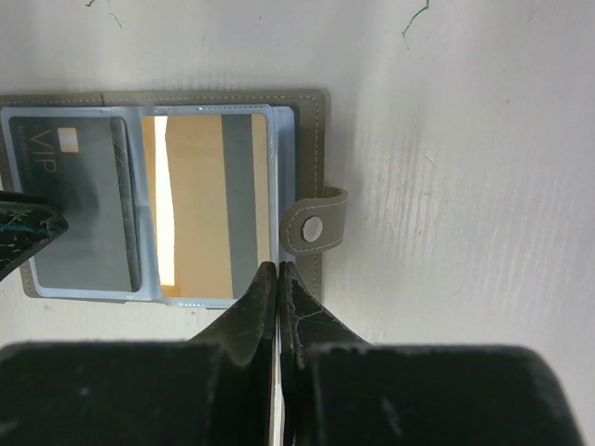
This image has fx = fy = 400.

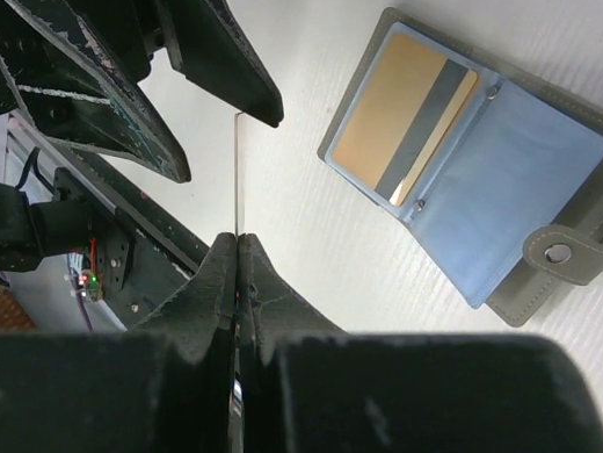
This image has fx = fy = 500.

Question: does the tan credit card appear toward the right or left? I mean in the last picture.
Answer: Right.

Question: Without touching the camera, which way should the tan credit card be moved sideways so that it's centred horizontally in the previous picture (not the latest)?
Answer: Right.

